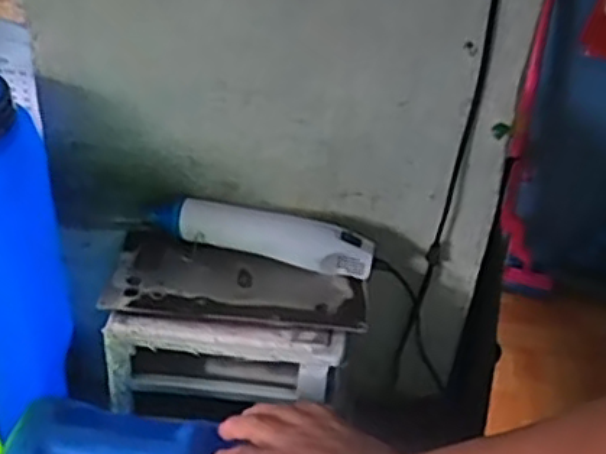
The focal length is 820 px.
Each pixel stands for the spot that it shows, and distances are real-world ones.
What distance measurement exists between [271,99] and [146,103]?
119 millimetres

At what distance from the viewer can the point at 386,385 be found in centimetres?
96.8

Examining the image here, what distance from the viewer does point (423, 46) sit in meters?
0.703

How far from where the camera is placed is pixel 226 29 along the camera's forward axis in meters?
0.709

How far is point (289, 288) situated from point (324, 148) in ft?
0.452

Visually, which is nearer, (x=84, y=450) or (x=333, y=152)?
(x=84, y=450)

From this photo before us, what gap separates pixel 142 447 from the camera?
0.634 metres

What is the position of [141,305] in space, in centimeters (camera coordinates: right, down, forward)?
(-15.0, 7.3, 75.2)

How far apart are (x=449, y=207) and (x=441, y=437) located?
1.124 ft

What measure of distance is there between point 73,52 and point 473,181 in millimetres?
396

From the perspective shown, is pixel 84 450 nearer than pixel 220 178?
Yes

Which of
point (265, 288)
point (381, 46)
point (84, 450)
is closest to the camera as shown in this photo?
point (84, 450)

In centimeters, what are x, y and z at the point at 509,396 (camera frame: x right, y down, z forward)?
(50.8, 41.8, 202.5)

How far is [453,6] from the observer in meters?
0.679

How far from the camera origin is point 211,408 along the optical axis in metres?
0.786

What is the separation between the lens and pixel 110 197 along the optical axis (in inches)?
32.53

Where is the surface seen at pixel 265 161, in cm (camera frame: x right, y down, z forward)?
(-3.7, -6.4, 79.3)

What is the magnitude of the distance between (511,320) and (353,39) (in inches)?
63.39

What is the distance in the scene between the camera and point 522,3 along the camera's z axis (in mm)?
692

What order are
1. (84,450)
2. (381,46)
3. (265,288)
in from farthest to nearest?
(265,288) → (381,46) → (84,450)

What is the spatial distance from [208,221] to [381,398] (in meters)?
0.337

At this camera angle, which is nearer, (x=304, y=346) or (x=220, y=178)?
(x=304, y=346)

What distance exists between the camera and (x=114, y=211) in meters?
0.835
